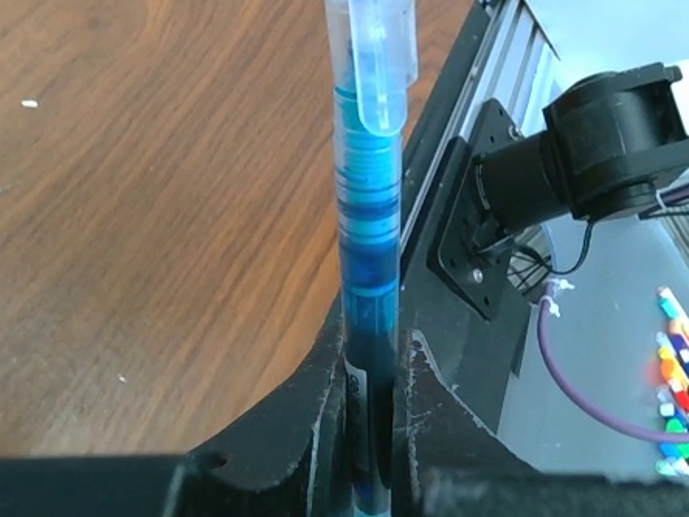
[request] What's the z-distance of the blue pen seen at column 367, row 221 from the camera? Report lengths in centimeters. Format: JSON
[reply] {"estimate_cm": 9.0}
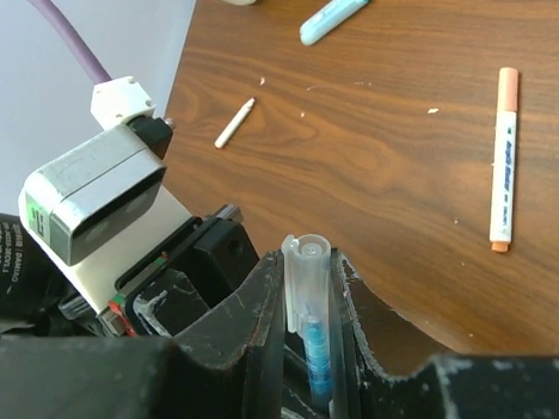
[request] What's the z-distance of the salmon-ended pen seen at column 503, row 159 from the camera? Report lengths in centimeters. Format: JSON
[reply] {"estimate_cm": 29.6}
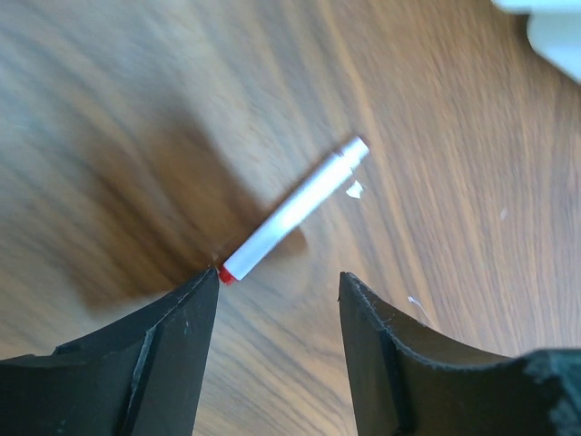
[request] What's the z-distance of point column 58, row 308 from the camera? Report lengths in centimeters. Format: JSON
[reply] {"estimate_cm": 13.1}
